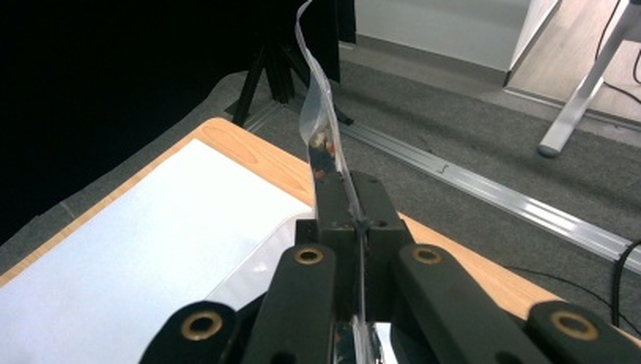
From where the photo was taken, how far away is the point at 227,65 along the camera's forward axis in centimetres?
151.7

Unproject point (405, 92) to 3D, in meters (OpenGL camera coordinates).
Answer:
(0.385, 0.406, -1.548)

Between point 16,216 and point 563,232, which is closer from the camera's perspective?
point 563,232

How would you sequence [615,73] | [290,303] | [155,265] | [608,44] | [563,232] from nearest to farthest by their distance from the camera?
[290,303] < [155,265] < [563,232] < [608,44] < [615,73]

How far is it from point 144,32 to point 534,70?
1595 millimetres

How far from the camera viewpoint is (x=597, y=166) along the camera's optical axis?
3.829ft

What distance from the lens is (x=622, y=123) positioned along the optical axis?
127.1 centimetres

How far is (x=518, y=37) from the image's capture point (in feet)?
4.360

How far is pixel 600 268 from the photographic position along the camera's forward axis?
958mm

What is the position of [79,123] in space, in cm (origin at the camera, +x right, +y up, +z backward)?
(-82.8, 20.1, -115.8)

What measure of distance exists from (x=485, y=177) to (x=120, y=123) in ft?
4.412

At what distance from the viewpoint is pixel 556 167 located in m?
1.182

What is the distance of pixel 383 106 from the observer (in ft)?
4.936

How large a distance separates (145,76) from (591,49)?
190.8 cm

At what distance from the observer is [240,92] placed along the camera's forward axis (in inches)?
63.84

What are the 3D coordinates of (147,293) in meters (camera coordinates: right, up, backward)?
(-0.189, -0.122, -0.370)

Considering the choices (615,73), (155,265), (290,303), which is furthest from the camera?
(615,73)

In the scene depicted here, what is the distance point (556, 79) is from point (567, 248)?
0.825 meters

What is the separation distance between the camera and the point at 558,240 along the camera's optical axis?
1021 millimetres

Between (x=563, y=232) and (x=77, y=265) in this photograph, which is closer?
(x=77, y=265)

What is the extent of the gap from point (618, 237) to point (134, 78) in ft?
5.402

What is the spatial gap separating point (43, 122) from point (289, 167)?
40.85 inches

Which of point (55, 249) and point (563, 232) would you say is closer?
point (55, 249)
